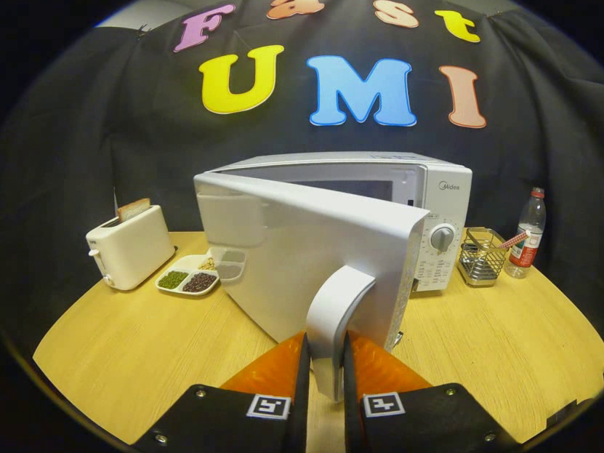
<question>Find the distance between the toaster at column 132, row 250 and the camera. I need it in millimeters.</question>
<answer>433 millimetres</answer>
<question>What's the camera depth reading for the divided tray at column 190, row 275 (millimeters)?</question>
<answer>478 millimetres</answer>
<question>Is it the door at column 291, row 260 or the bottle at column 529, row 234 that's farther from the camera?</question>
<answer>the bottle</answer>
